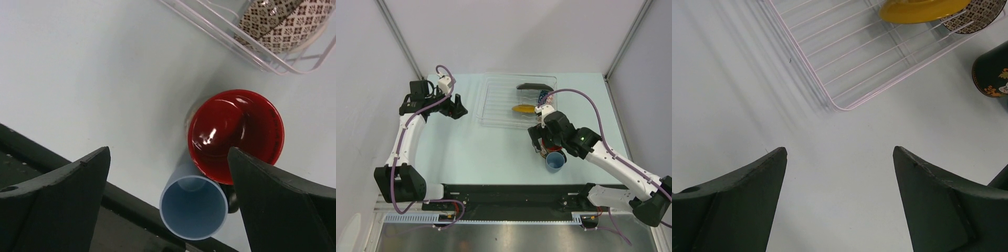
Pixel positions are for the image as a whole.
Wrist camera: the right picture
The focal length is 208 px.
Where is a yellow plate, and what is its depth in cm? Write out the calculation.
Position in the image: (924, 9)
Opposite edges: (878, 12), (958, 12)
Apparent size = 958 − 878 = 80 px
Physical size ≈ 12.6 cm
Distance from the camera = focal length × physical size / apparent size = 208 × 12.6 / 80 = 32.8 cm
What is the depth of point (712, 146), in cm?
32.6
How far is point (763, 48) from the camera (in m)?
0.364
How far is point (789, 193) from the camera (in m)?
0.339
